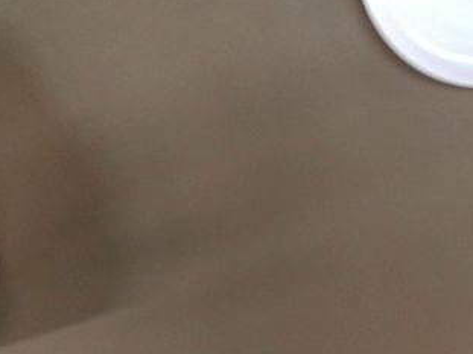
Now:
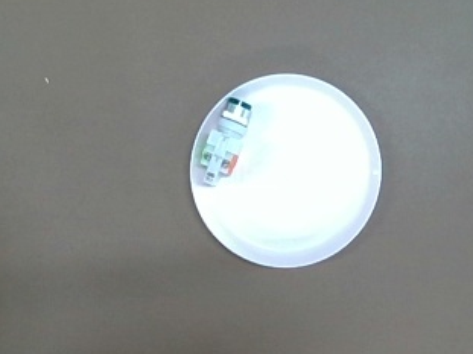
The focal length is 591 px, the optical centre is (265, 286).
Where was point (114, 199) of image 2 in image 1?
[248, 42]
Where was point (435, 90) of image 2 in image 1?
out of view
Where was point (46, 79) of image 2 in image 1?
out of view
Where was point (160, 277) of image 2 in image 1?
[332, 138]
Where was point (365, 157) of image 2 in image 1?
out of view
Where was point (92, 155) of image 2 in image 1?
out of view
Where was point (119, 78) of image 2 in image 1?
out of view
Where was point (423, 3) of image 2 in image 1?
out of view
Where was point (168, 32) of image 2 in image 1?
out of view
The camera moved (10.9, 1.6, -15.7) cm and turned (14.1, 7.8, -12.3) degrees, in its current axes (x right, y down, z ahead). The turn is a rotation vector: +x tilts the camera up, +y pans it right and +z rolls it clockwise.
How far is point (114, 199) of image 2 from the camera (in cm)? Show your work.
Match in image 1: (248, 42)
Lens distortion: small
Corrected for the turn = (248, 42) rotated by (-14.1, -7.8, 12.3) degrees = (205, 191)
Shift in x = 205 - 114 = 91 px
Pixels from centre = 205 - 265 = -60 px
Depth = (focal length · move right - pixels from centre · move ahead) / shift = (591 · 10.9 - (-60) · (-15.7)) / 91 = (6441.9 - 942) / 91 = 5499.9 / 91 = 60.4 cm
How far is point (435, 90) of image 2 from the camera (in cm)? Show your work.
Match in image 1: out of view, so can't triangulate
Estimated depth ≈ 57.0 cm
